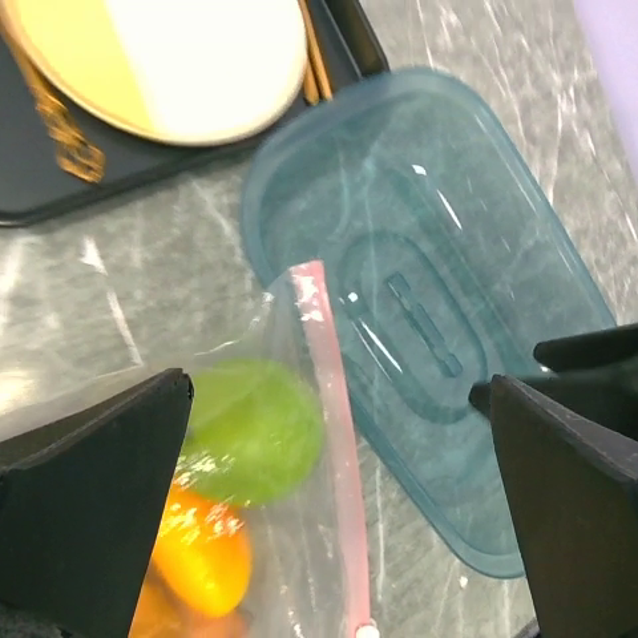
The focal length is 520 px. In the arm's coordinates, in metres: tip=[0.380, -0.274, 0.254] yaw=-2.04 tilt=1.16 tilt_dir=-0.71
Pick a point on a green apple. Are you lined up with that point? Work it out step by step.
Green apple: at (249, 425)
Spot straight below the gripper: (228, 404)
Gap right in the picture ≈ 0.011 m
Gap up in the picture ≈ -0.010 m
Picture right, in the arm's axes = (cos(yaw), sin(yaw)) = (cos(-2.04), sin(-2.04)) = (-0.452, -0.892)
Picture up, in the arm's axes = (-sin(yaw), cos(yaw)) = (0.892, -0.452)
Move = gap right × picture right + gap up × picture up = 0.011 × (-0.452, -0.892) + (-0.010) × (0.892, -0.452) = (-0.014, -0.005) m
Target = tip + move = (0.380, -0.274) + (-0.014, -0.005) = (0.366, -0.279) m
Distance to move = √((-0.014)² + (-0.005)²) = 0.015 m
Lined up (within 0.02 m)? 0.015 < 0.02, so yes
